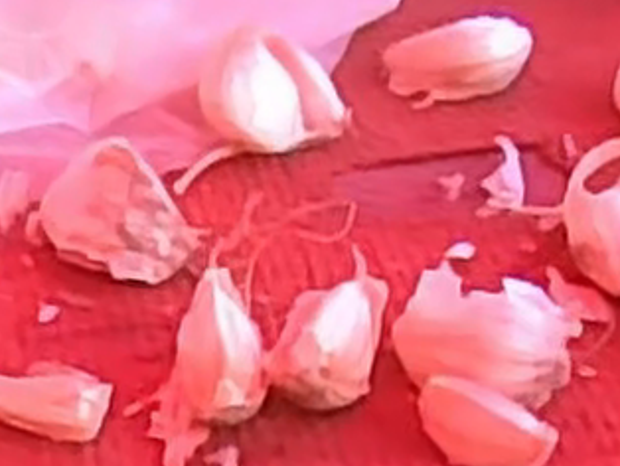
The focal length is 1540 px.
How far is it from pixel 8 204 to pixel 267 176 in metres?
0.06

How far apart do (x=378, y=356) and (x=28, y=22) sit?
11.0 centimetres

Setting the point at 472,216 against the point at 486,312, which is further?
the point at 472,216

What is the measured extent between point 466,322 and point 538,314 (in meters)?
0.01

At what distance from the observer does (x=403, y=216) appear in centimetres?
32.8

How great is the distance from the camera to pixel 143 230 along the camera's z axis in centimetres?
29.7

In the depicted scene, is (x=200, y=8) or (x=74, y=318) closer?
(x=74, y=318)

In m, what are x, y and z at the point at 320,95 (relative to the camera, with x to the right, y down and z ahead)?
(0.002, -0.030, 0.341)

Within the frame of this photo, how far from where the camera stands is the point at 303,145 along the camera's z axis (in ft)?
1.12

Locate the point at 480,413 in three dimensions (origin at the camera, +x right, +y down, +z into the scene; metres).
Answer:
(0.029, 0.030, 0.259)

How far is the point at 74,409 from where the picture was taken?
25.9 cm

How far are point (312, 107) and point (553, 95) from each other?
0.222 feet

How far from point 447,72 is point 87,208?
4.23 inches

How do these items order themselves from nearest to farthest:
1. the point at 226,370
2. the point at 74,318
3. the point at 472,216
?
1. the point at 226,370
2. the point at 74,318
3. the point at 472,216

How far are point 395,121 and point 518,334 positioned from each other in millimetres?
99

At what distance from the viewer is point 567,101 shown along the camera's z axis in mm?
372

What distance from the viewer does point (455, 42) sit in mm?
365

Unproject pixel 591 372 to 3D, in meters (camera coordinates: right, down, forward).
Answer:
(0.052, 0.026, 0.287)

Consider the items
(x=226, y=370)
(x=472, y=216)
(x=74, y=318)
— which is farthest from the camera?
(x=472, y=216)

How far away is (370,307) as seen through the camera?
28.3cm

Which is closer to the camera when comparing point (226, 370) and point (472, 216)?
point (226, 370)

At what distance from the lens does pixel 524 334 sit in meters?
0.27

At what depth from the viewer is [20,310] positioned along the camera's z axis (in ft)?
0.97
